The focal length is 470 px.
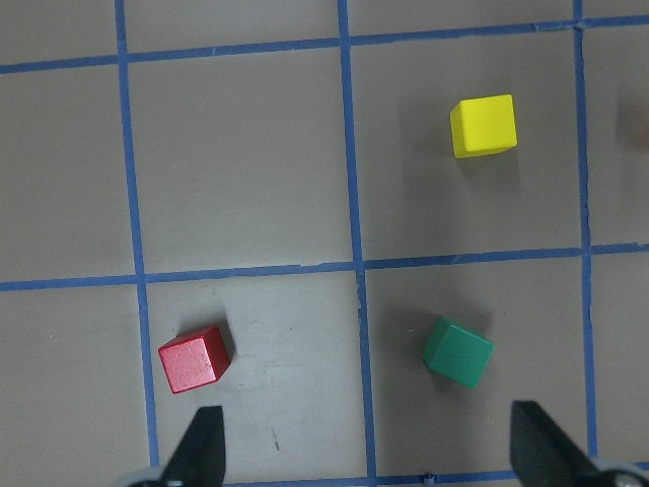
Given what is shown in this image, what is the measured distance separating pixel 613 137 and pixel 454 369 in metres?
0.29

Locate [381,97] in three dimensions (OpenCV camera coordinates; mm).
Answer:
(57, -155, 495)

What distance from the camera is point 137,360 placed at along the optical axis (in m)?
0.52

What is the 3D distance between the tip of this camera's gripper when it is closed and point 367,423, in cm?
37.6

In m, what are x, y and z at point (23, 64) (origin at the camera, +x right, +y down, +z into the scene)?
(-0.327, -0.195, 0.504)

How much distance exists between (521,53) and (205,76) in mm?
333

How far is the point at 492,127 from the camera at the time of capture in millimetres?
444

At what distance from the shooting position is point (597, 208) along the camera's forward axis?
19.40 inches

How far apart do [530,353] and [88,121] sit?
1.754 feet

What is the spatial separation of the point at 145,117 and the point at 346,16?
0.24 m

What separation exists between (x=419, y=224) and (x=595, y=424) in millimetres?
286

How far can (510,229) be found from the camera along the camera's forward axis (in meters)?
0.50

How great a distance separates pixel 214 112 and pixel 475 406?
1.380 feet

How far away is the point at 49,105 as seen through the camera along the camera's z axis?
50.6cm

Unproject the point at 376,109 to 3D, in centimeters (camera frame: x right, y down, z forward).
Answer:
(5.2, -14.4, 49.5)

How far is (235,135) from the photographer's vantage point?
1.645 ft

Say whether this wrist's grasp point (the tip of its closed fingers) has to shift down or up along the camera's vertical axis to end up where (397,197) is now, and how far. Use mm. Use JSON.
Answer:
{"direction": "up", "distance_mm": 108}

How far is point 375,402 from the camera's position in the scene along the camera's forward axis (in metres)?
0.51

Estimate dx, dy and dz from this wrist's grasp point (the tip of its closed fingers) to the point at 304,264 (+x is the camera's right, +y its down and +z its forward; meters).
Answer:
(-0.037, -0.037, 0.345)

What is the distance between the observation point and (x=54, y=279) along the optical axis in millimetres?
514

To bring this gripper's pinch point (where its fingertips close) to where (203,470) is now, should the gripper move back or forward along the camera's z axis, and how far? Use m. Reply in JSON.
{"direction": "back", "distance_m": 0.038}

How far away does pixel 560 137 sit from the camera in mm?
491
